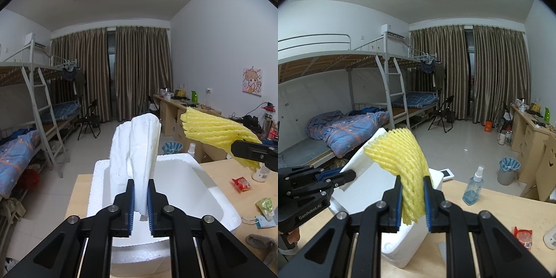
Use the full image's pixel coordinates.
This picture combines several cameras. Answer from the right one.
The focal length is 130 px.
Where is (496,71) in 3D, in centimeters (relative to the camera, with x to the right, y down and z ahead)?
(190.9, -164.6, 241.9)

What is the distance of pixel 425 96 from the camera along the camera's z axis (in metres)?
3.22

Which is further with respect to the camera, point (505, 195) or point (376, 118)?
point (376, 118)

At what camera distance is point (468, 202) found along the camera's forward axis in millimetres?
329

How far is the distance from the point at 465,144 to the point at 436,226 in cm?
232.4

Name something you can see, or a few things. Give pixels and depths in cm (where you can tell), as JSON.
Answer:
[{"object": "blue spray bottle", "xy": [473, 186], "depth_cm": 30.8}, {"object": "yellow foam fruit net", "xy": [403, 162]}]

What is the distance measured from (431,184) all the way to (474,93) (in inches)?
134.71

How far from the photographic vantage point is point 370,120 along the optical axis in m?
1.42

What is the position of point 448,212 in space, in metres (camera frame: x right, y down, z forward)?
(0.020, 0.045, 0.070)

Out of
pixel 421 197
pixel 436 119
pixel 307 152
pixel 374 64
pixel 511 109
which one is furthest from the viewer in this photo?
pixel 436 119

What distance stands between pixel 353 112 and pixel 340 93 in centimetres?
45.5

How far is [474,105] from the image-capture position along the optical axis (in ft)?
10.05

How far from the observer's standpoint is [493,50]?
221.5cm

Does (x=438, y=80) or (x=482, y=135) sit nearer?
(x=482, y=135)

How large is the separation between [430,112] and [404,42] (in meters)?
2.25

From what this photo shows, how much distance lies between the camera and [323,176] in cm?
15.2

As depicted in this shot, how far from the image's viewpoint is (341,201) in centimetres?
17.1

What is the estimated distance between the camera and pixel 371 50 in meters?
2.23
